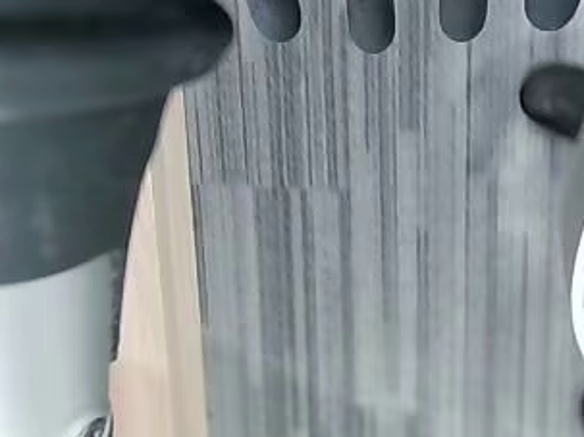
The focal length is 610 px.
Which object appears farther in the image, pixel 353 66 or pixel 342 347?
pixel 342 347

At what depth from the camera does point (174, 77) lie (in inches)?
2.62

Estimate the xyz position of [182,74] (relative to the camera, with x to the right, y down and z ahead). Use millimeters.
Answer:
(-12, -16, 67)

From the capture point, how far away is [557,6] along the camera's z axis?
0.481ft

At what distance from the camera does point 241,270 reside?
0.758 meters

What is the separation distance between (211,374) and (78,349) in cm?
76.3

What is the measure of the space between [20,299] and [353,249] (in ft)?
2.082

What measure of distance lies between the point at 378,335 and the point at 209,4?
668mm

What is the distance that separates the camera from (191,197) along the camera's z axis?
0.759 metres

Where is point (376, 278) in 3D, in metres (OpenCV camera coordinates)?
(0.096, 0.067, 0.690)

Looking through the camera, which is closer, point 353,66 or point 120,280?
point 120,280

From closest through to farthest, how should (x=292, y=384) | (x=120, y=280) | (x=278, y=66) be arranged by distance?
(x=120, y=280)
(x=278, y=66)
(x=292, y=384)

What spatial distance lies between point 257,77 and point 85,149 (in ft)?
2.104

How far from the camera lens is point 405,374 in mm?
706

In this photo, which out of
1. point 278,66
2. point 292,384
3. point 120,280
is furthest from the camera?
point 292,384

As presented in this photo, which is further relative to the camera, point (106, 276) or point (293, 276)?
point (293, 276)

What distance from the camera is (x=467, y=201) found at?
2.057 ft

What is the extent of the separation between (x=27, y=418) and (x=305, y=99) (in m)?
0.616

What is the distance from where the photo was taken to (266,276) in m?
0.746

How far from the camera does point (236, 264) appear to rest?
0.758 m

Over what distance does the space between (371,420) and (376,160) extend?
0.312 metres

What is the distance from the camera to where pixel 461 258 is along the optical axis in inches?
25.43

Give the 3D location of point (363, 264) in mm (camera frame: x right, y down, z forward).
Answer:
(81, 52, 693)
